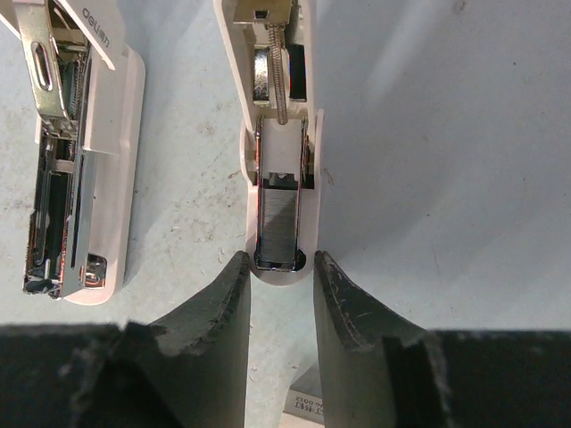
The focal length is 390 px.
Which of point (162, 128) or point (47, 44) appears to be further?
point (162, 128)

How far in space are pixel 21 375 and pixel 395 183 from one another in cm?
13.3

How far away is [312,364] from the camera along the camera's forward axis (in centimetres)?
15.6

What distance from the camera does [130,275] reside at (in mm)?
163

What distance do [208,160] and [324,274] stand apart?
7.0 cm

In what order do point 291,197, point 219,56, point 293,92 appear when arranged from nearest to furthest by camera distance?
point 293,92, point 291,197, point 219,56

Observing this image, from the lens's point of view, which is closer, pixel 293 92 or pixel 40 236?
pixel 293 92

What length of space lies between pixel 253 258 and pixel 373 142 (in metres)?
0.063

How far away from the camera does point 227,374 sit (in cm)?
7.9

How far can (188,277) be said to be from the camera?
0.522ft

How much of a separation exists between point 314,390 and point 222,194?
0.289ft

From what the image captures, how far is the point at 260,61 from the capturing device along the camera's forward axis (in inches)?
3.87

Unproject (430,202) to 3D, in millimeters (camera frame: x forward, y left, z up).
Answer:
(145, -55, 4)

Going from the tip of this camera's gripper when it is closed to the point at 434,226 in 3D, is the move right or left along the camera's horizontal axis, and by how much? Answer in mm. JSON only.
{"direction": "right", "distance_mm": 58}

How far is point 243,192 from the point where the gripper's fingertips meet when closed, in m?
0.031

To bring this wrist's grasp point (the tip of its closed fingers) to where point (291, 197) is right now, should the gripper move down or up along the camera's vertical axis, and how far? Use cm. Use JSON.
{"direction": "up", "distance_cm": 2.4}

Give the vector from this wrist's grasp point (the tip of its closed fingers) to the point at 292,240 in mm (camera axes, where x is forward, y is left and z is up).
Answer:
(-15, -4, 9)

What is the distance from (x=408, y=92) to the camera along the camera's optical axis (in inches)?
5.64

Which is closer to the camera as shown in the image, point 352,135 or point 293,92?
point 293,92

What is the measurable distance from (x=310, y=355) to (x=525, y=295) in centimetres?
8.5

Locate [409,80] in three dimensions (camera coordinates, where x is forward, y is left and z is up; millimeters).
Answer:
(143, -46, 50)

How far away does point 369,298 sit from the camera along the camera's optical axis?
0.322 ft

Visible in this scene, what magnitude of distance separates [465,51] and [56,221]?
159 millimetres

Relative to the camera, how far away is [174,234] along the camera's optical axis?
0.158 m

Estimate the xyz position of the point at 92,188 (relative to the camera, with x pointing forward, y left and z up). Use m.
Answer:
(0.139, 0.070, 0.009)

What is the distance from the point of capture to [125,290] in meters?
0.163

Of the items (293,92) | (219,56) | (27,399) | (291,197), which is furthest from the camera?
(219,56)
